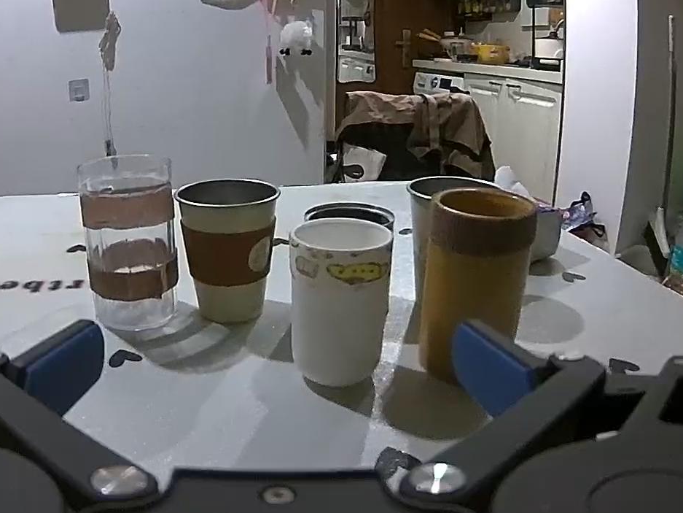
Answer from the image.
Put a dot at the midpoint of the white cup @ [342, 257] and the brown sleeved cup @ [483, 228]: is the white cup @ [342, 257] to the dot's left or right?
left
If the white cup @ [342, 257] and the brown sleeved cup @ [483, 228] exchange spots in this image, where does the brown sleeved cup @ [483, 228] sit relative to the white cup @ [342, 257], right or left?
left
